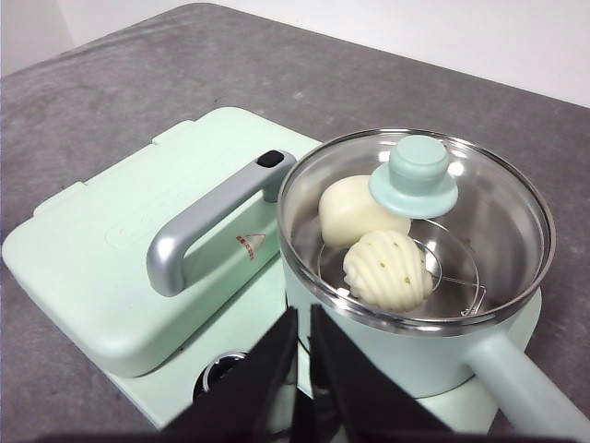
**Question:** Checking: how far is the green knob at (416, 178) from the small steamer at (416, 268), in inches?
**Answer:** 2.4

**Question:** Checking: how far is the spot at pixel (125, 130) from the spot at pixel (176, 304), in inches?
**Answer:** 14.6

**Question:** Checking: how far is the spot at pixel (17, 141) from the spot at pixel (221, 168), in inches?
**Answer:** 14.0

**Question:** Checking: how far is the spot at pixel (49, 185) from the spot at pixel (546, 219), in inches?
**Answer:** 19.7

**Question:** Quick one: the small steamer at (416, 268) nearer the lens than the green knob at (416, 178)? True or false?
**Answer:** False

